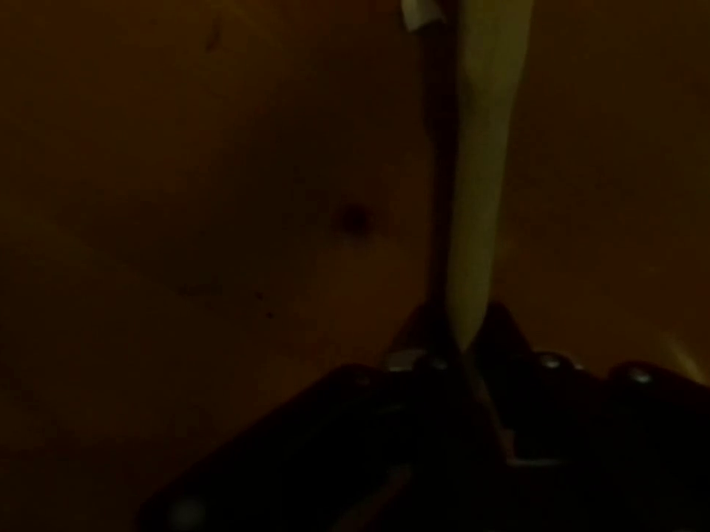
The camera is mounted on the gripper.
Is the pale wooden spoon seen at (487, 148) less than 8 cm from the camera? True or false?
false

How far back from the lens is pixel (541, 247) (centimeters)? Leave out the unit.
16.0

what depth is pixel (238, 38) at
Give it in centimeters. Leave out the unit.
13.4

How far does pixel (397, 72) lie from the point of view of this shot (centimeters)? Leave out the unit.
13.7

